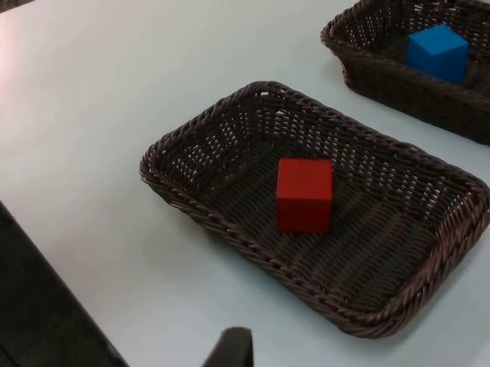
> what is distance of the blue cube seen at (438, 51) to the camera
~59.4 cm
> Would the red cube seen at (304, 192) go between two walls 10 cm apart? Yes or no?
yes
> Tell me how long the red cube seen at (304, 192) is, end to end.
~6.9 cm
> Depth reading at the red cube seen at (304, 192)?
~46.5 cm
